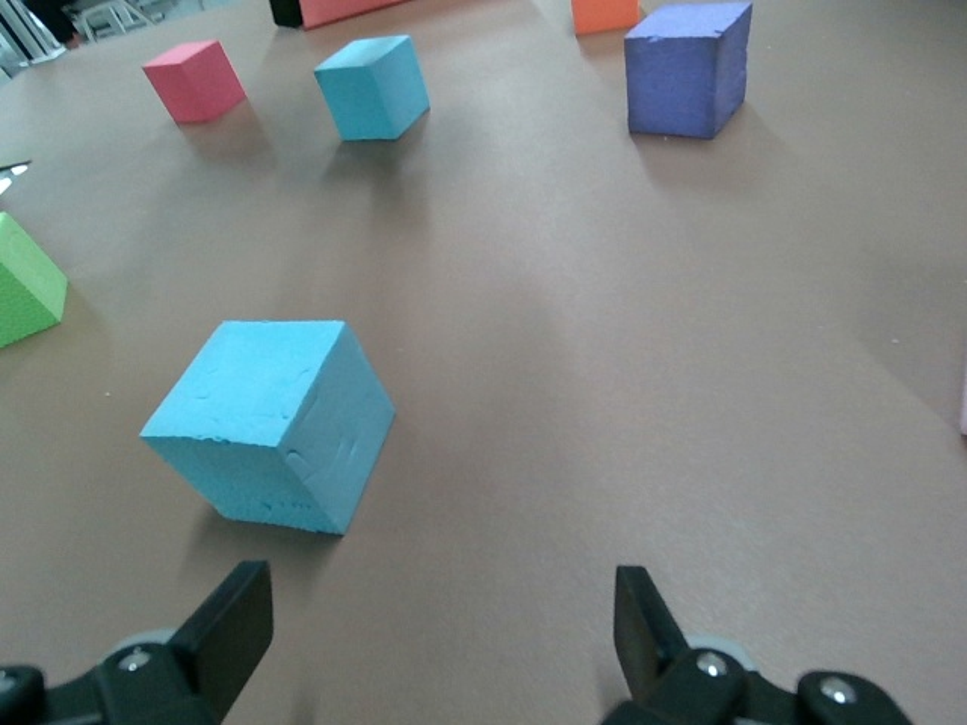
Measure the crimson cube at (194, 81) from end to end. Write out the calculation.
Physical size ~ 8.9 cm
Edge pixels: (176, 46), (213, 119)
Apparent size = sqrt((213 - 176)**2 + (119 - 46)**2) = 82 px
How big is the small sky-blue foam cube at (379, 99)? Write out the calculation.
Physical size ~ 8.8 cm
Edge pixels: (356, 42), (396, 138)
Apparent size = sqrt((396 - 356)**2 + (138 - 42)**2) = 104 px
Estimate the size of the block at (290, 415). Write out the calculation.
Physical size ~ 9.2 cm
Edge pixels: (220, 511), (352, 332)
Apparent size = sqrt((352 - 220)**2 + (511 - 332)**2) = 222 px
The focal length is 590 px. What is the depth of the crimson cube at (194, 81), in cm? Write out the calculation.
Depth = focal length * physical size / apparent size = 590 * 8.9 / 82 = 64.0 cm
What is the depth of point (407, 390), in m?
0.276
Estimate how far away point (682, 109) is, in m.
0.370
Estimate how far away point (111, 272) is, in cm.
42.7
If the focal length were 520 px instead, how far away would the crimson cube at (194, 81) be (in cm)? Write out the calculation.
Depth = focal length * physical size / apparent size = 520 * 8.9 / 82 = 56.4 cm
